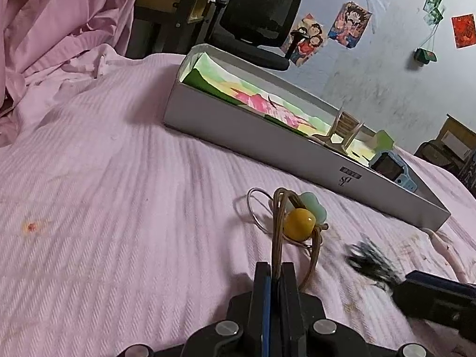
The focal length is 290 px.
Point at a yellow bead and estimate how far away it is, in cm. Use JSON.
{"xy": [299, 223], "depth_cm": 14.8}
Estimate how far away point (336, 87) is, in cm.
222.7
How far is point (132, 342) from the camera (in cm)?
6.9
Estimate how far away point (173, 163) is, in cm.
16.4
